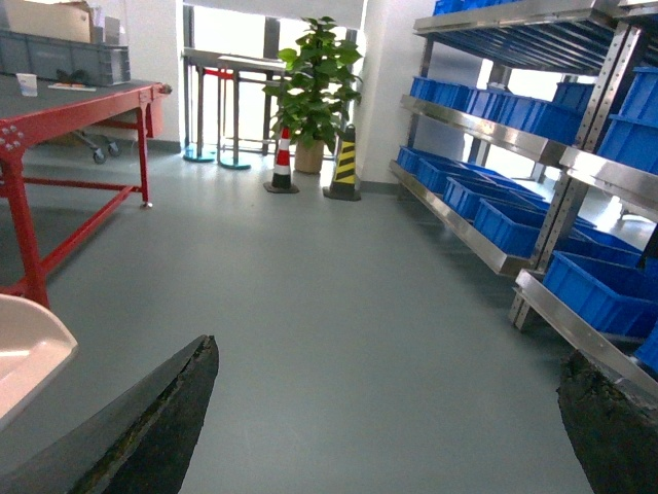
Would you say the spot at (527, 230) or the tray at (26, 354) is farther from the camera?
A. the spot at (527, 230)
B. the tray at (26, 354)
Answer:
A.
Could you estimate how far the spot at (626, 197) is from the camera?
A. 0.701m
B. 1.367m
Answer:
B.
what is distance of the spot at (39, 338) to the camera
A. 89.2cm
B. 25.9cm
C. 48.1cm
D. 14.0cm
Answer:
B.
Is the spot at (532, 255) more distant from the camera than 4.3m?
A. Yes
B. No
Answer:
B.
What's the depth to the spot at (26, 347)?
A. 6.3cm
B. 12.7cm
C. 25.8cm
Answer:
C.
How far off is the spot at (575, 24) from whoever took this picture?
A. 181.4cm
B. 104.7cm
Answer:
A.
